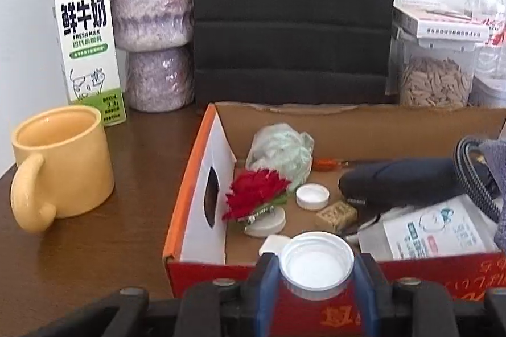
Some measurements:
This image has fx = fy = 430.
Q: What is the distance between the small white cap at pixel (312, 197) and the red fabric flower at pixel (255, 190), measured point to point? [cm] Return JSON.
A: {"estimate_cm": 7.2}
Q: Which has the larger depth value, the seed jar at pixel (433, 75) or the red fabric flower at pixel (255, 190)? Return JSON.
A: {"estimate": "seed jar"}
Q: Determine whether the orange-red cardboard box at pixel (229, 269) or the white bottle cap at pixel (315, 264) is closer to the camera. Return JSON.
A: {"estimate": "white bottle cap"}
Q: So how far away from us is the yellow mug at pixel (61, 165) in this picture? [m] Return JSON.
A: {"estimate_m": 0.323}
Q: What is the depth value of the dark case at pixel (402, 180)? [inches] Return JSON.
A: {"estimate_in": 12.0}
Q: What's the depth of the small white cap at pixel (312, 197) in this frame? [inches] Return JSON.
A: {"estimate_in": 15.1}
